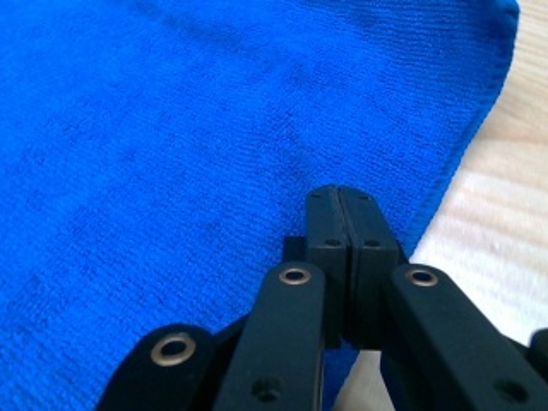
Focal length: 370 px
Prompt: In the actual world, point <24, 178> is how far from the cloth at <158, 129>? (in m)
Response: 0.050 m

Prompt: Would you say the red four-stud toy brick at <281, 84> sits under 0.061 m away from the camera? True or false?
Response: I don't see any red four-stud toy brick in this image.

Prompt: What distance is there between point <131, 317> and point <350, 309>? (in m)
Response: 0.054 m

